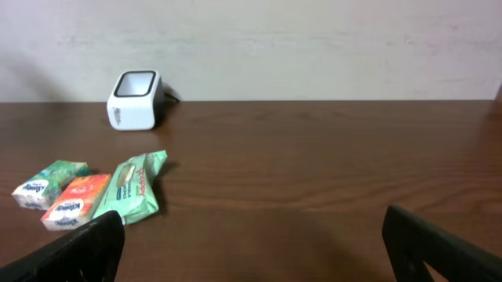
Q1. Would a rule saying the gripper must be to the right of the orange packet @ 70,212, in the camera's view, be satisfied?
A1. Yes.

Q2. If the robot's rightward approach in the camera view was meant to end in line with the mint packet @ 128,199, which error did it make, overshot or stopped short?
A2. Overshot.

